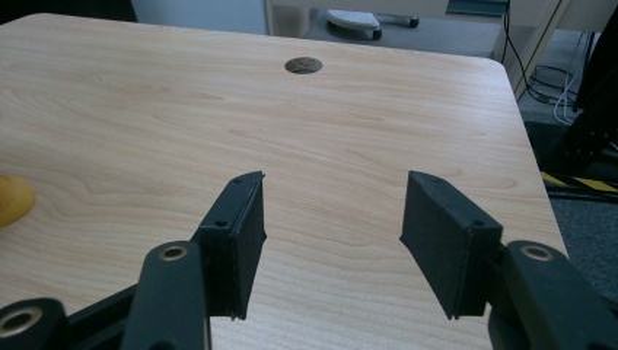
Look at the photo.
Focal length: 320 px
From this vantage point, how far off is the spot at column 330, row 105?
13.4 inches

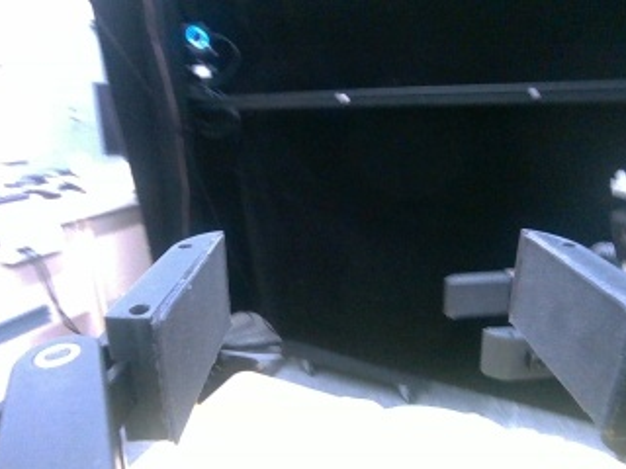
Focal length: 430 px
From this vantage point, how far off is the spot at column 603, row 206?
38.5 inches

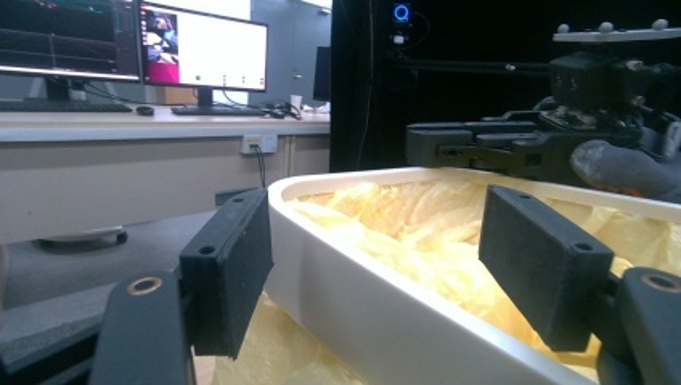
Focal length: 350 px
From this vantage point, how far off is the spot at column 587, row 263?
2.7 inches

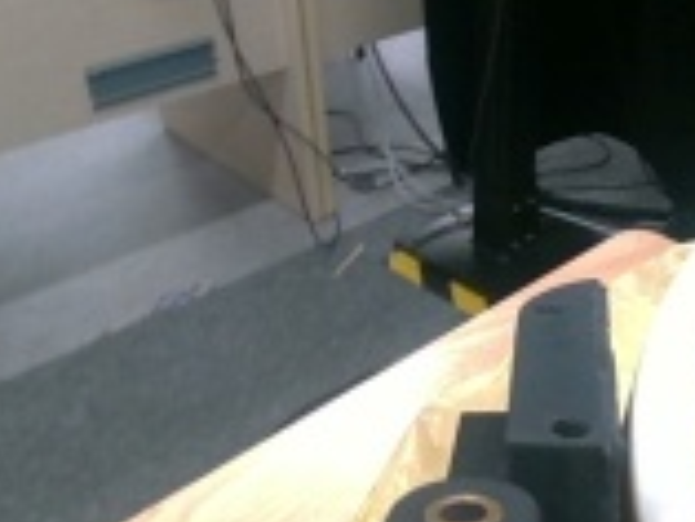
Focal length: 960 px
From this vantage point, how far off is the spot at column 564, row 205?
68.5 inches

